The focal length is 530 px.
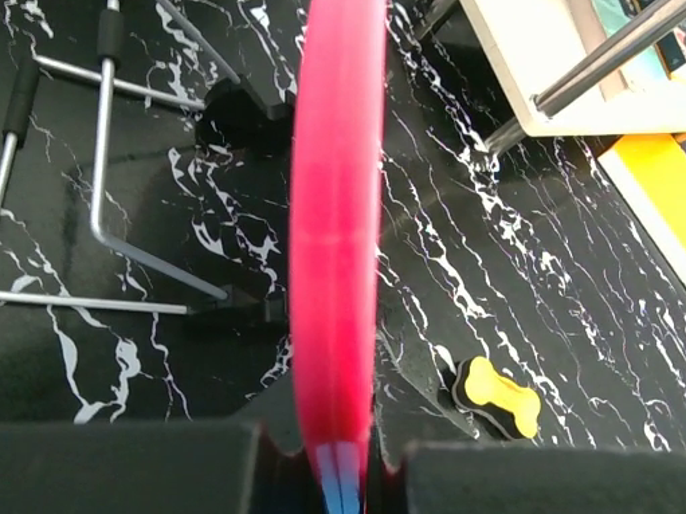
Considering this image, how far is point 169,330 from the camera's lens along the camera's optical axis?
29.8 centimetres

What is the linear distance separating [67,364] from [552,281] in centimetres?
41.6

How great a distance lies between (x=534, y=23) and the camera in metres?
0.547

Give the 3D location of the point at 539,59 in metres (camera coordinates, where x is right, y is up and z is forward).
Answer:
(0.196, 0.197, 0.521)

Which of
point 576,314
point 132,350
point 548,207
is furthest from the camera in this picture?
point 548,207

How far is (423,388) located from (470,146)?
0.258 meters

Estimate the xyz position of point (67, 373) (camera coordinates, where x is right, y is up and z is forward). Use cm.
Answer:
(-13.9, -5.9, 26.4)

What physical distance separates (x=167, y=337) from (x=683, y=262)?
0.626m

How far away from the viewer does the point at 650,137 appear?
0.739m

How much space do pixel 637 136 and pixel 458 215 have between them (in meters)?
0.410

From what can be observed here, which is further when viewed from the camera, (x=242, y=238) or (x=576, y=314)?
(x=576, y=314)

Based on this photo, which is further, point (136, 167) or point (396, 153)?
point (396, 153)

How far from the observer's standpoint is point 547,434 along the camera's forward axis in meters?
0.416

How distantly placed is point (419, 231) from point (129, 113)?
0.231 metres

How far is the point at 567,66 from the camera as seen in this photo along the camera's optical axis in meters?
0.548

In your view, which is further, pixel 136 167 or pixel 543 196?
pixel 543 196

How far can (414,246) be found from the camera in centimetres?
42.2

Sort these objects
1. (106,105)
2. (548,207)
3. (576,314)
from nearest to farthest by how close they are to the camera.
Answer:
(106,105) < (576,314) < (548,207)

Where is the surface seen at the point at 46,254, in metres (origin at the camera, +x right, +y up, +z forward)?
(-0.158, 0.001, 0.282)

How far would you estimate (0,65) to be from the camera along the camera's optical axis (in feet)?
1.018

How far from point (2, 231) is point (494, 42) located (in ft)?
1.409

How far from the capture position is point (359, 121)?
0.049m

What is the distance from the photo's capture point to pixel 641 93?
570 mm
